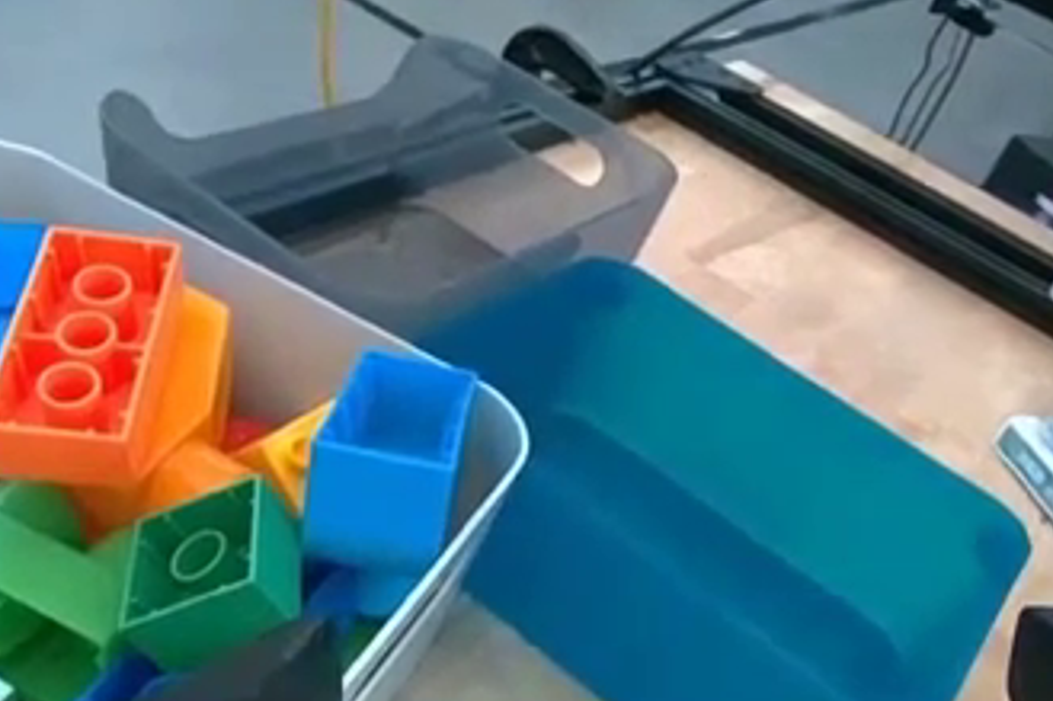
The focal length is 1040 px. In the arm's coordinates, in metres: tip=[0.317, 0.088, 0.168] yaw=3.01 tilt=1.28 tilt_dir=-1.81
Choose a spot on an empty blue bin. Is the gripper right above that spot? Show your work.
Empty blue bin: pixel (792, 584)
Going straight down, the gripper lands: below the picture
Gap right in the picture ≈ 0.127 m
Gap up in the picture ≈ 0.202 m
Picture right, in the arm's axes = (cos(yaw), sin(yaw)) = (cos(3.01), sin(3.01)) = (-0.991, 0.131)
Picture up, in the arm's axes = (-sin(yaw), cos(yaw)) = (-0.131, -0.991)
Move = gap right × picture right + gap up × picture up = 0.127 × (-0.991, 0.131) + 0.202 × (-0.131, -0.991) = (-0.152, -0.184) m
Goal = tip + move = (0.317, 0.088) + (-0.152, -0.184) = (0.165, -0.096) m
Distance to move = √((-0.152)² + (-0.184)²) = 0.239 m
Lined up (within 0.02 m)? 0.239 ≥ 0.02, so no
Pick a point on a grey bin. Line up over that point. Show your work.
Grey bin: pixel (408, 168)
Going straight down, the gripper lands: below the picture
Gap right in the picture ≈ -0.051 m
Gap up in the picture ≈ 0.399 m
Picture right, in the arm's axes = (cos(yaw), sin(yaw)) = (cos(3.01), sin(3.01)) = (-0.991, 0.131)
Picture up, in the arm's axes = (-sin(yaw), cos(yaw)) = (-0.131, -0.991)
Move = gap right × picture right + gap up × picture up = -0.051 × (-0.991, 0.131) + 0.399 × (-0.131, -0.991) = (-0.002, -0.402) m
Goal = tip + move = (0.317, 0.088) + (-0.002, -0.402) = (0.315, -0.314) m
Distance to move = √((-0.002)² + (-0.402)²) = 0.402 m
Lined up before the move (within 0.02 m)? 0.402 ≥ 0.02, so no
